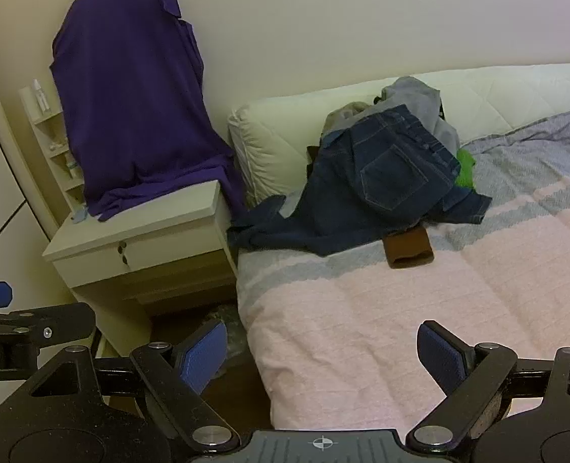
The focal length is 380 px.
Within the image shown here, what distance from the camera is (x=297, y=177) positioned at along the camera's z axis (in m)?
1.05

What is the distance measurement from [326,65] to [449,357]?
3.509 ft

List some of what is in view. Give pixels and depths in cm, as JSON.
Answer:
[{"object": "pink-and-grey striped bed", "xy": [500, 290], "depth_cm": 62.2}, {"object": "crumpled dark blue denim pants", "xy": [389, 185], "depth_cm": 77.4}]

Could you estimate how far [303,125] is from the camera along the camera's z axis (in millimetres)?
981

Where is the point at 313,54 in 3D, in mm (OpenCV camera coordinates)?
(74, -515, 1004)

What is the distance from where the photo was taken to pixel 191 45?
96.1 centimetres

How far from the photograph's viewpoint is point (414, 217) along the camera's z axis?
2.547 feet

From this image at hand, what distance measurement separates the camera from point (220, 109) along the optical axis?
43.05 inches

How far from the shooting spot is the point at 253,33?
0.96 meters

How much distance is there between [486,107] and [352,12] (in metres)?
0.49

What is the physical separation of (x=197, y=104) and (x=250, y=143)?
219 mm

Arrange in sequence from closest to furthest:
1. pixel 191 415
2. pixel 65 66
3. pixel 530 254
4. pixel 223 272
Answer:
pixel 191 415 < pixel 530 254 < pixel 65 66 < pixel 223 272

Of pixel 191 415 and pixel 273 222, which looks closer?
pixel 191 415

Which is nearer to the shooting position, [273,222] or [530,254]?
[530,254]

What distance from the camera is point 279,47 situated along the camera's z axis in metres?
0.99

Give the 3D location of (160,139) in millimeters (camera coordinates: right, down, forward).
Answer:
(-387, -281, 1087)

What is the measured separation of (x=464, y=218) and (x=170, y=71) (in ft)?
2.97

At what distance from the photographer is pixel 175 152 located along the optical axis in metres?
1.12
